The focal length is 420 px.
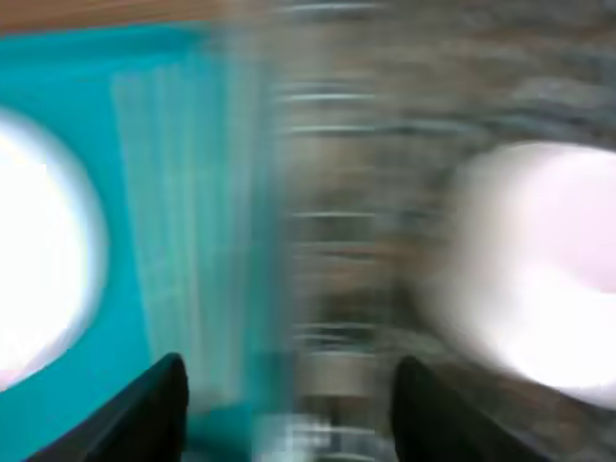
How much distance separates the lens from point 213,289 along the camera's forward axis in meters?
0.28

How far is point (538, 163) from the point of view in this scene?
0.26 metres

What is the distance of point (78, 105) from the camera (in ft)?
0.91

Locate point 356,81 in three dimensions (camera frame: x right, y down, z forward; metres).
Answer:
(0.030, -0.095, 0.266)

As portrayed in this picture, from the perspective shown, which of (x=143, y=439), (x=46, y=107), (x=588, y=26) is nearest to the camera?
(x=143, y=439)

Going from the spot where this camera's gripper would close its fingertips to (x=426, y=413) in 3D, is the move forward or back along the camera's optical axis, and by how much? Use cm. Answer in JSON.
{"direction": "back", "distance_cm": 1.9}

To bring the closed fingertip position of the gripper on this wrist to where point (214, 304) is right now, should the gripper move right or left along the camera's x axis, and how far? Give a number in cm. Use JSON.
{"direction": "left", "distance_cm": 6.0}

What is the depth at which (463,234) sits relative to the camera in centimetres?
26.6

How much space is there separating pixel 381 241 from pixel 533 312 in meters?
0.10

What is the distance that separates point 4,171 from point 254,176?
17.8 cm

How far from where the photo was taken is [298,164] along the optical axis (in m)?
0.27

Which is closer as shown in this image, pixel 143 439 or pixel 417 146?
pixel 143 439

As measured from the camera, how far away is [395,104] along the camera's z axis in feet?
0.87

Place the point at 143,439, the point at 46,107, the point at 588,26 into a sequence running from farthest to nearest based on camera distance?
the point at 46,107, the point at 588,26, the point at 143,439

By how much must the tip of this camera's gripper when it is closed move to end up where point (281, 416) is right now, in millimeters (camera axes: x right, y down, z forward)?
(-14, 95, 195)

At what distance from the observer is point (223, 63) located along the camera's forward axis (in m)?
0.27

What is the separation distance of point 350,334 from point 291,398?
62 mm

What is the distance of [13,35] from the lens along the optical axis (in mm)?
277

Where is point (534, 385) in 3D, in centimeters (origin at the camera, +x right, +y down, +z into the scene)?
(14.4, 9.9, 27.0)

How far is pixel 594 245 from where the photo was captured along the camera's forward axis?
0.837 feet

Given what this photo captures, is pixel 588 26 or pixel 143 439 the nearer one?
pixel 143 439

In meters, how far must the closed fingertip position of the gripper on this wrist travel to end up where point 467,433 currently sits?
0.04

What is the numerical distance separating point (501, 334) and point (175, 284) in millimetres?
217

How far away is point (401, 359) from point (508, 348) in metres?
0.07

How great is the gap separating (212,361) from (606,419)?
0.837 feet

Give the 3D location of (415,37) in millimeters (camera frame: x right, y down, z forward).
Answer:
(66, -119, 259)

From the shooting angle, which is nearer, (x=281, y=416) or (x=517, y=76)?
(x=517, y=76)
